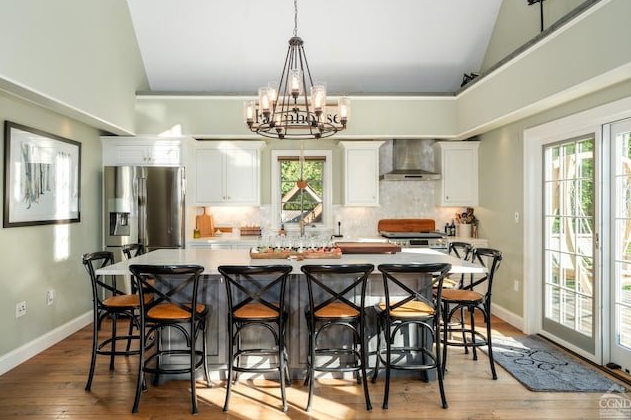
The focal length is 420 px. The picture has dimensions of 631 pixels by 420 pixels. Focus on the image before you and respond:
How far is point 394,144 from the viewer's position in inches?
229

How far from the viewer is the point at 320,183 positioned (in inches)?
245

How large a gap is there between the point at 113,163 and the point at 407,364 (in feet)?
14.1

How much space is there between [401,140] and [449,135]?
2.10 ft

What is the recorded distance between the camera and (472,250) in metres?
4.16

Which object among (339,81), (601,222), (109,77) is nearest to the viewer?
(601,222)

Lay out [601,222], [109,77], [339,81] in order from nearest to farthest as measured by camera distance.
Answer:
1. [601,222]
2. [109,77]
3. [339,81]

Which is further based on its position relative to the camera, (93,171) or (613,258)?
(93,171)

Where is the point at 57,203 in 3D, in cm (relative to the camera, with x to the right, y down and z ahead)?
(-269, -7, 438)

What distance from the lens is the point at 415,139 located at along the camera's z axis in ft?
19.2

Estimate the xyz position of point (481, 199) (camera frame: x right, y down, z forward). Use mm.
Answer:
(2287, -145, 5774)

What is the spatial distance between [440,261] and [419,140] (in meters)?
2.79

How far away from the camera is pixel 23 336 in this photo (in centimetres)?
384

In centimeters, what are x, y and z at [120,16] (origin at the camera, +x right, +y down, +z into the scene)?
(-229, -227, 492)

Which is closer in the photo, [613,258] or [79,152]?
[613,258]

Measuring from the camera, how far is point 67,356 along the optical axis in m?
3.94

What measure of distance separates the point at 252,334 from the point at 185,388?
0.64m

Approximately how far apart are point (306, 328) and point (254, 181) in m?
2.91

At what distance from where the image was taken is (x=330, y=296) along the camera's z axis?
3.32 meters

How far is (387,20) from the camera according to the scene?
5177mm

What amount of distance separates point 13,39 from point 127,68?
216cm

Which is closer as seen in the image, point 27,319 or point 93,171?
point 27,319

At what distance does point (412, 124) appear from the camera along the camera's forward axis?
5.56 metres
